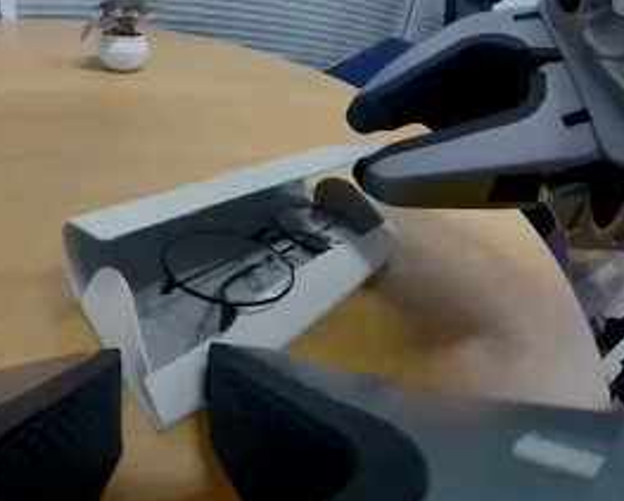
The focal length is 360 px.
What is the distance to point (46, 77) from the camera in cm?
27.2

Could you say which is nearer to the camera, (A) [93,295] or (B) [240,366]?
(B) [240,366]

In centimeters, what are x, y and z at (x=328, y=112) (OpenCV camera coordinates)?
(2.6, -16.0, 41.7)

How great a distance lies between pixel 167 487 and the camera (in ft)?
0.32

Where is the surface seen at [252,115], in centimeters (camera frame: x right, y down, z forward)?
(-5.3, -13.3, 33.7)

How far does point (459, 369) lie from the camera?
18.0 centimetres

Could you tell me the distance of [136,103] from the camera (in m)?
0.28

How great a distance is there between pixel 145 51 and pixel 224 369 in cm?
39.4

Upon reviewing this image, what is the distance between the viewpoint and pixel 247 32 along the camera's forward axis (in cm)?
79.4

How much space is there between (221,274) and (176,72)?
1.159ft

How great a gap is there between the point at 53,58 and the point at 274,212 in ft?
1.24

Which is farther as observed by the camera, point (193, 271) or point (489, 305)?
point (489, 305)

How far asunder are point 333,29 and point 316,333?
996 millimetres

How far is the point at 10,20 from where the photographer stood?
43.7cm

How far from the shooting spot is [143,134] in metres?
0.24

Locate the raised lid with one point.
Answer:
[212,200]

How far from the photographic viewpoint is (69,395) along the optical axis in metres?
0.07

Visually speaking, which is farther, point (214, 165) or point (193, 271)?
point (214, 165)
